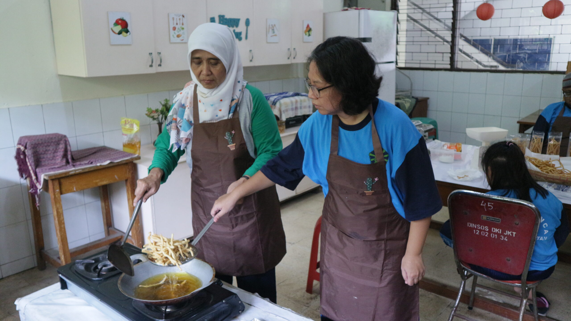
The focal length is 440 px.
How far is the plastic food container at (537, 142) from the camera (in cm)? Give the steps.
Opposite edges: (538, 131), (534, 152)
Real span ≈ 13.7 cm
Span in the image = √((538 - 534)² + (152 - 131)²) = 21 px
Depth = focal length · real span / span in the image = 440 · 13.7 / 21 = 287.0 cm
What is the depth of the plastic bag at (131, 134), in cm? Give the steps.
Opposite edges: (129, 118), (131, 153)
Real span ≈ 25.0 cm
Span in the image = √((131 - 129)² + (153 - 118)²) = 35 px
Depth = focal length · real span / span in the image = 440 · 25.0 / 35 = 314.3 cm
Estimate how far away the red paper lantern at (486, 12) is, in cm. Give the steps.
Opposite edges: (476, 11), (494, 11)
Real span ≈ 19.2 cm
Span in the image = 494 - 476 = 18 px
Depth = focal length · real span / span in the image = 440 · 19.2 / 18 = 469.3 cm
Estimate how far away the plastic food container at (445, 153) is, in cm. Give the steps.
Opposite edges: (428, 148), (462, 153)
Real span ≈ 24.2 cm
Span in the image = √((462 - 428)² + (153 - 148)²) = 34 px
Depth = focal length · real span / span in the image = 440 · 24.2 / 34 = 313.2 cm
